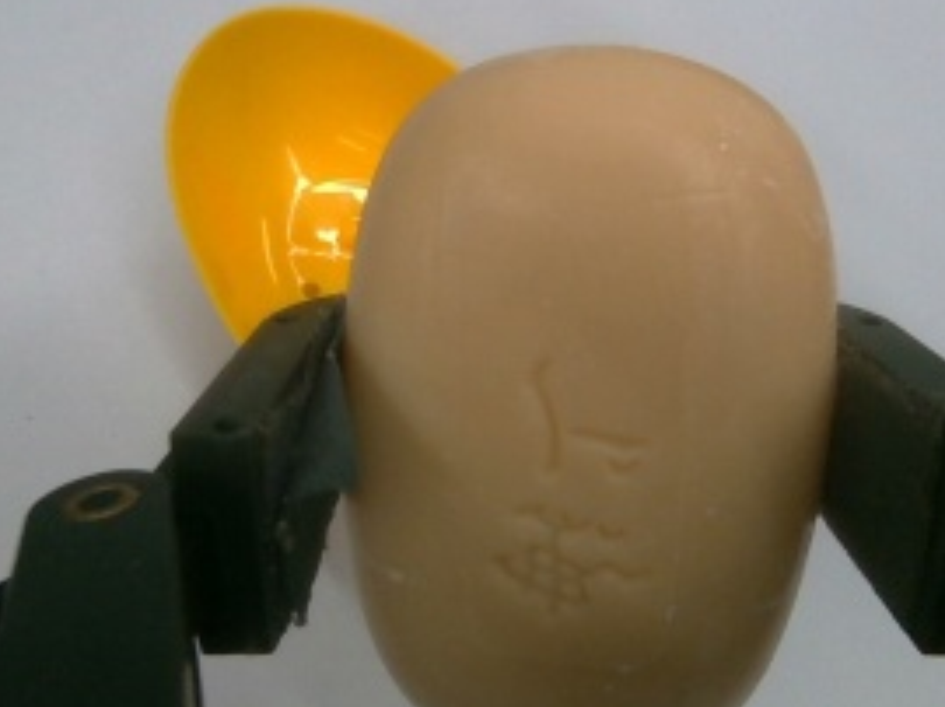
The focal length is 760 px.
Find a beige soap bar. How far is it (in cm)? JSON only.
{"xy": [593, 299], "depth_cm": 7.3}
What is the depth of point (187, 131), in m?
0.17
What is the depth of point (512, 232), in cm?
7.4
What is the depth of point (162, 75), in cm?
22.4
